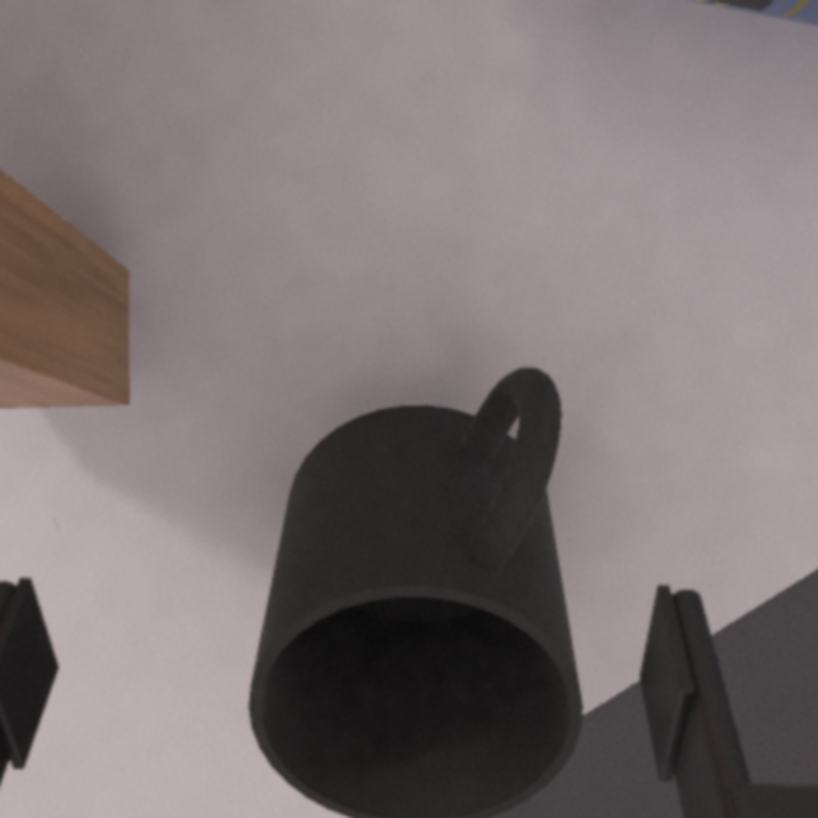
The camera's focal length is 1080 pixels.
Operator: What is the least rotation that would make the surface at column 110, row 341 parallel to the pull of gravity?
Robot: 0°.
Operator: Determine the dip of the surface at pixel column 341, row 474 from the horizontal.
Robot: 90°.
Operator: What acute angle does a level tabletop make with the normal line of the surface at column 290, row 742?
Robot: 0°.
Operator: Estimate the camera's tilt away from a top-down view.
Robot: 29°.
